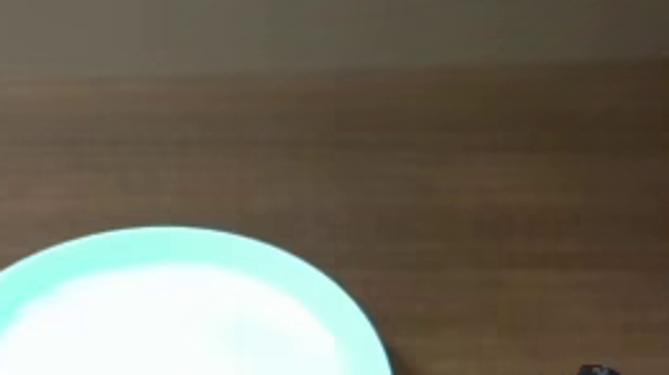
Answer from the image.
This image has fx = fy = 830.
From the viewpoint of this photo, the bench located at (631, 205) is four hundred ninety-one millimetres away.
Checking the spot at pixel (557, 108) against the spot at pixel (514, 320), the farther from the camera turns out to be the spot at pixel (557, 108).
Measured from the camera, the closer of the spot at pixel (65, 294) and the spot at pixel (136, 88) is the spot at pixel (65, 294).
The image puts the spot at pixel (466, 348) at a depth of three hundred eighty-five millimetres.
